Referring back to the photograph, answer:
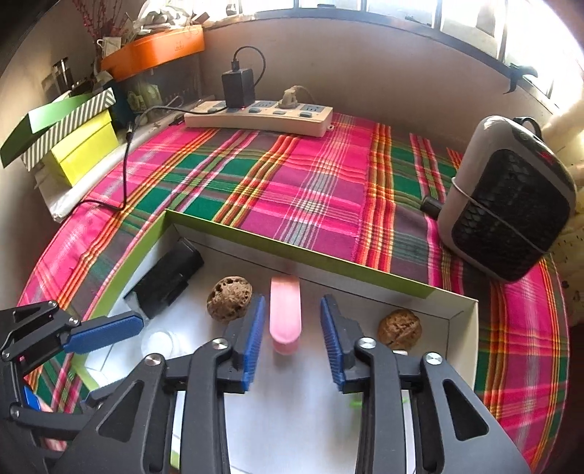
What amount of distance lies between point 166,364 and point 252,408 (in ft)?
0.233

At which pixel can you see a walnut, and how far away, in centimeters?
(229,298), 12.4 centimeters

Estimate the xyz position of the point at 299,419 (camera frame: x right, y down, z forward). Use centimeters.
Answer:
(0.5, 10.4, 10.4)

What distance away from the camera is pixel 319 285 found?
15.5 centimetres

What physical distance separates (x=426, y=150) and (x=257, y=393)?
1.266ft

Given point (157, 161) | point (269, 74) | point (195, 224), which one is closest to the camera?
point (195, 224)

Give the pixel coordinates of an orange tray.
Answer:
[157, 48]

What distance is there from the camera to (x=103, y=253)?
0.583 ft

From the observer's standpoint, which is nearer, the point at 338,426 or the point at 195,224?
the point at 338,426

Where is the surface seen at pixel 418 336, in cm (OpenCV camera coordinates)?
(7.9, 5.6, 11.3)

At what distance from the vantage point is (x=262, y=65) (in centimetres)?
37.4

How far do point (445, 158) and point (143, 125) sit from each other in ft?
2.042

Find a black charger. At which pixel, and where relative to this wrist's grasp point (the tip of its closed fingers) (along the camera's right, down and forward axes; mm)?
[238, 88], offset (-82, -282, 154)

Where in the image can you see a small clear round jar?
(157, 342)

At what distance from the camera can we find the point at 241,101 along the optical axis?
0.994 feet

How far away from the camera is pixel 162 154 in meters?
0.283

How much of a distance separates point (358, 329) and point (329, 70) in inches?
17.89

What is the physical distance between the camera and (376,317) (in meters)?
0.140

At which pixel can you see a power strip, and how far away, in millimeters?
[258, 116], 293 millimeters

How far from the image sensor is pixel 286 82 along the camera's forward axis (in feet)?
1.276

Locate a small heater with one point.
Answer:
(510,200)

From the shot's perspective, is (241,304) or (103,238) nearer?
(241,304)

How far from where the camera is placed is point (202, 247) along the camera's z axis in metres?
0.176
